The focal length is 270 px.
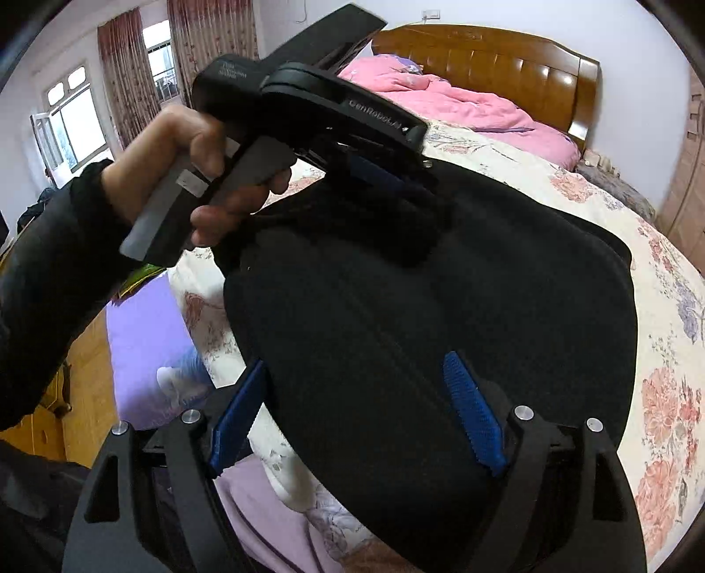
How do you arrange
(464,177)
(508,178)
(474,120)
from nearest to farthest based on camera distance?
(464,177), (508,178), (474,120)

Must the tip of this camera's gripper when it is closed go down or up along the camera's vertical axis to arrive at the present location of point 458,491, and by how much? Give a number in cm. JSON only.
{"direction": "down", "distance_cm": 4.3}

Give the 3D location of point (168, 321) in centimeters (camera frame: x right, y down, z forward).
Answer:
(-27.1, 4.2, 32.8)

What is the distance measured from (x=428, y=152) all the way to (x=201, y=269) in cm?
37.6

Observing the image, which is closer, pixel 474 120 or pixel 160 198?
pixel 160 198

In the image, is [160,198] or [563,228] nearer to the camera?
[160,198]

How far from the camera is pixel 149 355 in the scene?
292mm

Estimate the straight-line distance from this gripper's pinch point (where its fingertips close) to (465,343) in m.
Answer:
0.057

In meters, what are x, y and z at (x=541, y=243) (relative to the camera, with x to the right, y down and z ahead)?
(0.132, -0.035, 0.158)

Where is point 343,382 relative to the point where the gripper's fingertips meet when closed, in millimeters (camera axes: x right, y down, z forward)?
(-6, 4, -12)

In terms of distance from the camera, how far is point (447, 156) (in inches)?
15.02

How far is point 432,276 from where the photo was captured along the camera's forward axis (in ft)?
0.517

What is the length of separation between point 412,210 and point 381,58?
194.0cm

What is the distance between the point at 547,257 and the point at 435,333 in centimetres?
10.3

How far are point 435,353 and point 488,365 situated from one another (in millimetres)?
30

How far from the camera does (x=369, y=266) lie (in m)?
0.164

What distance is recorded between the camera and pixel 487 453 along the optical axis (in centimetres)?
6.2

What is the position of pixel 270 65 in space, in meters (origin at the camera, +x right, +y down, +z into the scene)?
(-0.041, -0.109, 0.093)

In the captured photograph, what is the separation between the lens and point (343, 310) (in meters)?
0.143

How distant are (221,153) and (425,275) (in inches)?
5.23

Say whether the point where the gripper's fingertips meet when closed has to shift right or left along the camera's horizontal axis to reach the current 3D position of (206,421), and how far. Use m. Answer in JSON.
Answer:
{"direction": "left", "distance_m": 0.045}

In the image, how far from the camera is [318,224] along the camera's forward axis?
0.192m

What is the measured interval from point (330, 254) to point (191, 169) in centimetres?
10.1

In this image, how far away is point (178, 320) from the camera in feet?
1.077

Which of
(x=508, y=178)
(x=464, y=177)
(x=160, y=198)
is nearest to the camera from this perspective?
(x=160, y=198)

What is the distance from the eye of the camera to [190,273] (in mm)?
259

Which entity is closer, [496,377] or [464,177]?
[496,377]
